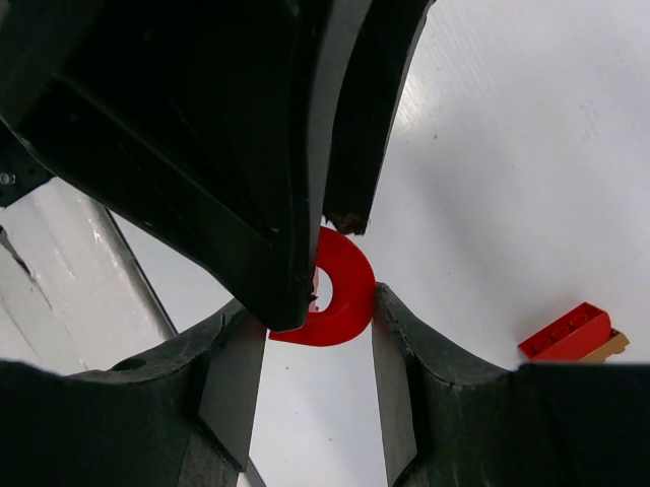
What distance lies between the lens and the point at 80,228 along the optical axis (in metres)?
0.364

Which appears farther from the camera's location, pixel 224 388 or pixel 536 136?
pixel 536 136

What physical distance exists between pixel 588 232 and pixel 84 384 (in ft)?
1.141

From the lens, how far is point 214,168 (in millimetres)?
82

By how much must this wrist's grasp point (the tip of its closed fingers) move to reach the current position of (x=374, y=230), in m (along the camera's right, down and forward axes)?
(0.039, -0.027, 0.181)

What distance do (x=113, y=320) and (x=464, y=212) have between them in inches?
12.90

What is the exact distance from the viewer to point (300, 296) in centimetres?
9.9

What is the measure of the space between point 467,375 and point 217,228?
6.2 centimetres

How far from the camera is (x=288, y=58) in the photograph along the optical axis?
0.061 metres

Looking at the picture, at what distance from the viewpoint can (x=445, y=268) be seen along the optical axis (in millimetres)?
325

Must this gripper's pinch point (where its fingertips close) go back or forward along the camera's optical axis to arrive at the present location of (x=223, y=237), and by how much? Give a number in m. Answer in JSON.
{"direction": "back", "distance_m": 0.055}

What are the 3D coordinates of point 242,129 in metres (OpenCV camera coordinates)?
(-0.017, -0.021, 0.074)

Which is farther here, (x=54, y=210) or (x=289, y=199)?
(x=54, y=210)

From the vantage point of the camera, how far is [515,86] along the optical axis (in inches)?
12.00

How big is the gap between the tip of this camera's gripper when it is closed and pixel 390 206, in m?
0.191

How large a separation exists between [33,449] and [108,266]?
36.9 cm

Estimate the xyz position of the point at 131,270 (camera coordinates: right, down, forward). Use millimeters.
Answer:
(-185, 27, 364)

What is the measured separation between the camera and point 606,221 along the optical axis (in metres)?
0.304

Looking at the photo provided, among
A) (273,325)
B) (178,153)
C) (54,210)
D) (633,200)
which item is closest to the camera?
(178,153)

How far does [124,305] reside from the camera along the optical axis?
0.365 meters

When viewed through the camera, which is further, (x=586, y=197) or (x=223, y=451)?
(x=586, y=197)

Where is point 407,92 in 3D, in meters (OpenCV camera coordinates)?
(0.060, -0.118, 0.317)

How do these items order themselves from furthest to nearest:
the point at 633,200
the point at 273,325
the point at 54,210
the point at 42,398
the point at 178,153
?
the point at 54,210 > the point at 633,200 > the point at 273,325 > the point at 178,153 > the point at 42,398

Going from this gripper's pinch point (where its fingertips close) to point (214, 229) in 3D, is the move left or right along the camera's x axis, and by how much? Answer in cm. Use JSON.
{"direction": "left", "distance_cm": 2.3}

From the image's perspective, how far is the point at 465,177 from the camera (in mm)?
316

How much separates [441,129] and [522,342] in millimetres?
184

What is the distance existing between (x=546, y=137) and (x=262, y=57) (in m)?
0.302
